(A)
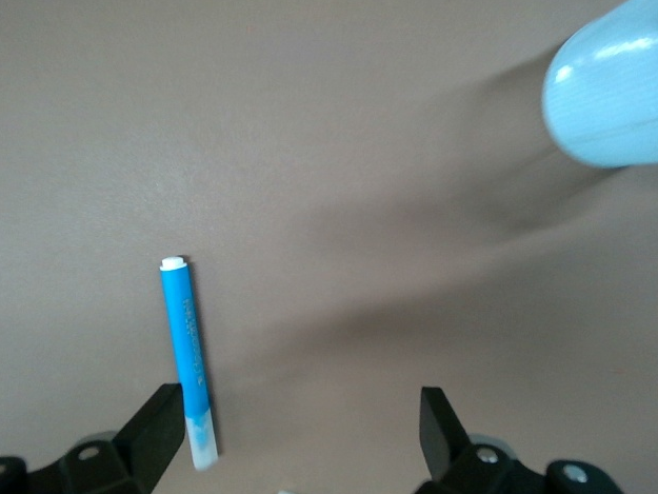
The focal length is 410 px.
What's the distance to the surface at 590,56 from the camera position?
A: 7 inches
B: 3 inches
A
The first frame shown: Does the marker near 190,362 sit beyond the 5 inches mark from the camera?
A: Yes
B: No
A
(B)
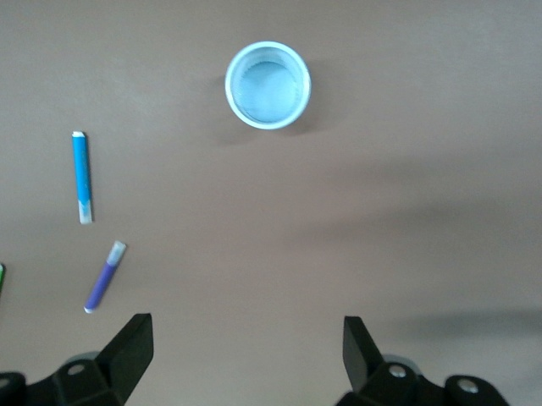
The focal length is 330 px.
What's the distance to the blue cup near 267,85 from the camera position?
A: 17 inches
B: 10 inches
A
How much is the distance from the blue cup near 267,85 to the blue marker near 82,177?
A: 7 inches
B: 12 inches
B
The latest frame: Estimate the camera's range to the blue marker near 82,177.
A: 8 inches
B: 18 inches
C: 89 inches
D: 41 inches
B
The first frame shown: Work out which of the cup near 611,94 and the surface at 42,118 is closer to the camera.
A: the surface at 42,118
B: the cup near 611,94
B
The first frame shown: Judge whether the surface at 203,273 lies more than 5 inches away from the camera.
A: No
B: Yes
B
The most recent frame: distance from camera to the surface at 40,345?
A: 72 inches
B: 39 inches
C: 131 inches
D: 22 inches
D
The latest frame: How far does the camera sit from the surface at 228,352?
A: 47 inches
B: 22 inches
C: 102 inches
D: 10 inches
B
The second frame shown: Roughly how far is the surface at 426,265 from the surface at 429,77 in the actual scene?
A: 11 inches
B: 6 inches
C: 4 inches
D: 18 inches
A
